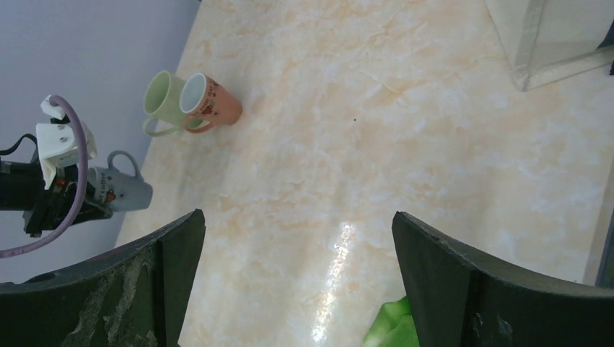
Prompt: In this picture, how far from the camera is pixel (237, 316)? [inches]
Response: 17.6 in.

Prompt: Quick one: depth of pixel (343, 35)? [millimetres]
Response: 462 mm.

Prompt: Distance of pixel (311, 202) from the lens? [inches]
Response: 16.6 in.

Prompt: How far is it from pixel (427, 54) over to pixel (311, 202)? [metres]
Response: 0.235 m.

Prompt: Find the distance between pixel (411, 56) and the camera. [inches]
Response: 15.3 in.

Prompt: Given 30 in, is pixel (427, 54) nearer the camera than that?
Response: Yes.

